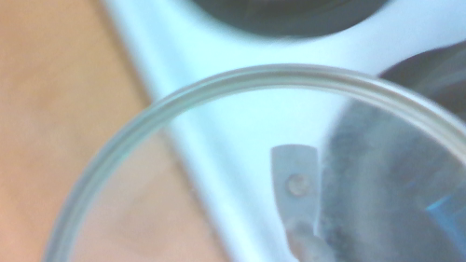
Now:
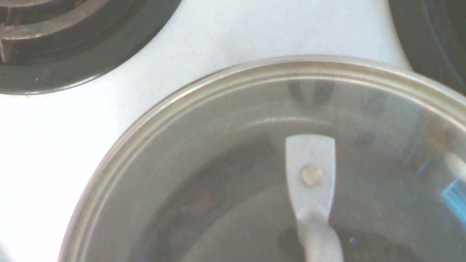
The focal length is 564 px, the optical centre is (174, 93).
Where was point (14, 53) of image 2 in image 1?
[264, 8]
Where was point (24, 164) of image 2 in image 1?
[265, 99]
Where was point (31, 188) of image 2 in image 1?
[269, 119]
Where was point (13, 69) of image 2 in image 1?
[261, 21]
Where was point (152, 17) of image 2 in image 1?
out of view
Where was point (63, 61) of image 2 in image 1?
[305, 19]
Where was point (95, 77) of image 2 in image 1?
[330, 35]
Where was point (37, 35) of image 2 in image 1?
out of view
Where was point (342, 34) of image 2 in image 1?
out of view
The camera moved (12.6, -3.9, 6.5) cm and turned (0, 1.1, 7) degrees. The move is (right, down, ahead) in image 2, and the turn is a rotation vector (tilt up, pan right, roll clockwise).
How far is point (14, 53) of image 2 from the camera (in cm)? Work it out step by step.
In image 1: (264, 8)
Lens distortion: small
Without the rotation = (264, 8) rotated by (0, -1.1, -7) degrees = (242, -1)
Shift in x = 242 - 14 = 228 px
Pixels from centre = 242 - 174 = 68 px
Depth = (focal length * move right - pixels from centre * move ahead) / shift = (564 * 12.6 - 68 * 6.5) / 228 = (7106.4 - 442) / 228 = 6664.4 / 228 = 29.2 cm
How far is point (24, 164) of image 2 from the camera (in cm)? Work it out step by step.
In image 1: (265, 99)
Lens distortion: small
Without the rotation = (265, 99) rotated by (0, -1.1, -7) degrees = (254, 89)
Shift in x = 254 - 24 = 230 px
Pixels from centre = 254 - 174 = 80 px
Depth = (focal length * move right - pixels from centre * move ahead) / shift = (564 * 12.6 - 80 * 6.5) / 230 = (7106.4 - 520) / 230 = 6586.4 / 230 = 28.6 cm
